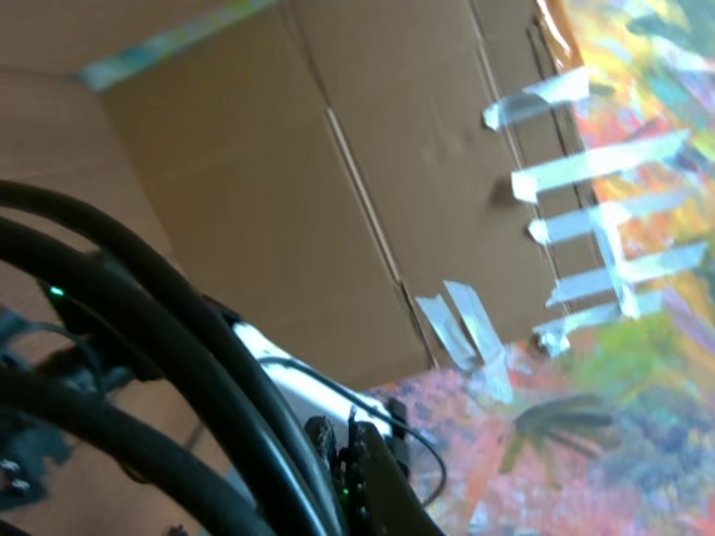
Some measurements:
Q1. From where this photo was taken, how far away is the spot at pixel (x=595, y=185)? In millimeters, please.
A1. 960 mm

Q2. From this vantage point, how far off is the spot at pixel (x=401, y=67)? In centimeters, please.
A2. 91.4 cm

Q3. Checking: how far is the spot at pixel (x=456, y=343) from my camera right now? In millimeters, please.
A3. 1074 mm

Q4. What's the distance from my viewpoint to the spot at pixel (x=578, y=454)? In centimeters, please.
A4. 115.5 cm

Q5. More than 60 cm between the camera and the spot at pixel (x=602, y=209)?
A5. yes

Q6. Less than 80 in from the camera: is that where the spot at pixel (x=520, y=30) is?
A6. yes

